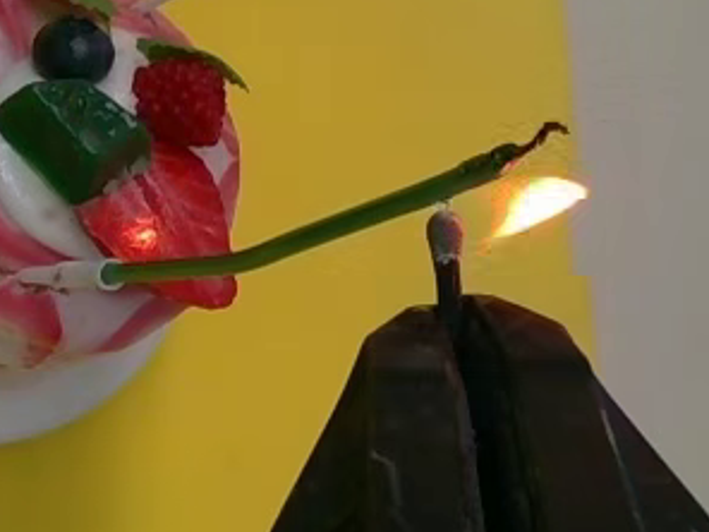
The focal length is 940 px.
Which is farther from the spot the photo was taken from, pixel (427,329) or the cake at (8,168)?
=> cake at (8,168)
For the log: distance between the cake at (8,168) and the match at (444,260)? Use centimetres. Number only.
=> 9.7
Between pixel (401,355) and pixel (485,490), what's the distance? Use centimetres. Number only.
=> 1.4
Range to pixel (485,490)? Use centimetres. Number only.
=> 7.4
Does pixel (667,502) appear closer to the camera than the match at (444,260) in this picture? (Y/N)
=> Y.
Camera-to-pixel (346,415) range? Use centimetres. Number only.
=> 7.8
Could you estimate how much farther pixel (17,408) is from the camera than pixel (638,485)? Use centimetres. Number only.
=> 15.6
